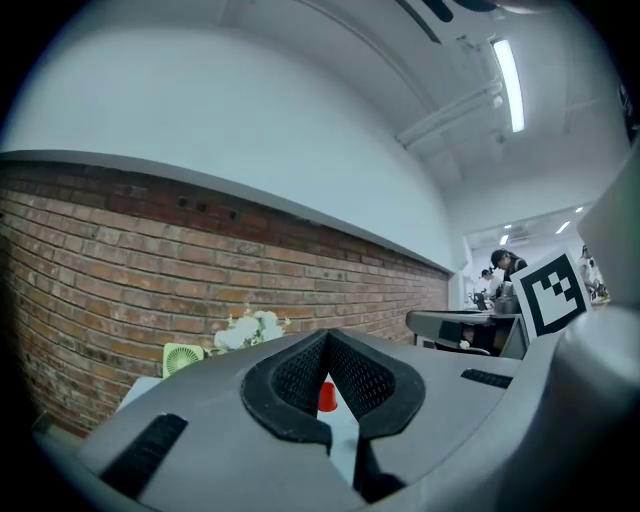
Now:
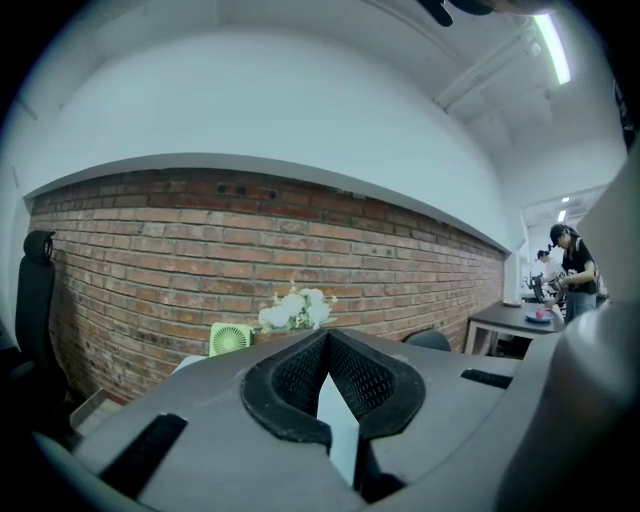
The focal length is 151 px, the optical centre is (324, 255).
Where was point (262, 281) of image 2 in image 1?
[216, 302]
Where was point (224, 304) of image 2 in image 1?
[177, 324]
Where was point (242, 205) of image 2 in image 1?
[201, 222]
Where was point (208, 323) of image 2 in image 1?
[160, 343]
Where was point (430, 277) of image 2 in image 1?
[377, 297]
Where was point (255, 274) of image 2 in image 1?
[209, 294]
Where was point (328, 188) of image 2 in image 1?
[287, 214]
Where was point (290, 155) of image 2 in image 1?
[255, 181]
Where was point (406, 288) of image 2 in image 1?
[355, 308]
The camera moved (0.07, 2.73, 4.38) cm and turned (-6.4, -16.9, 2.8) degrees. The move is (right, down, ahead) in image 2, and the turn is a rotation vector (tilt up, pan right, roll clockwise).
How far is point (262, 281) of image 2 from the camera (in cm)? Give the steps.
Same point in image 1: (216, 302)
Lens distortion: too large to triangulate
Depth by eye ≈ 50.0 cm
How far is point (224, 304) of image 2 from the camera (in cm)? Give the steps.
Same point in image 1: (177, 324)
Lens distortion: too large to triangulate
Depth by eye ≈ 45.0 cm
